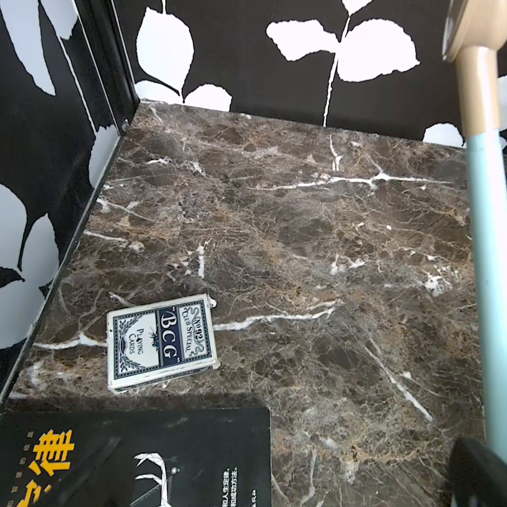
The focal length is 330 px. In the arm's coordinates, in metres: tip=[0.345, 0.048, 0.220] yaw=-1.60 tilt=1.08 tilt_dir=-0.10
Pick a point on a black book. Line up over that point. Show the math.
Black book: at (195, 493)
Where the gripper would land: (260, 488)
Error right in the image ≈ -0.047 m
Error up in the image ≈ -0.003 m
Image right, in the arm's axes = (cos(yaw), sin(yaw)) = (cos(-1.60), sin(-1.60)) = (-0.029, -1.000)
Image up, in the arm's axes = (-sin(yaw), cos(yaw)) = (1.000, -0.029)
Move = error right * image right + error up * image up = -0.047 * (-0.029, -1.000) + (-0.003) * (1.000, -0.029) = (-0.002, 0.047) m
Target = tip + move = (0.345, 0.048) + (-0.002, 0.047) = (0.343, 0.095) m
Length of the move = sqrt((-0.002)^2 + 0.047^2) = 0.047 m
Lined up before moving (within 0.02 m)? 0.047 >= 0.02, so no
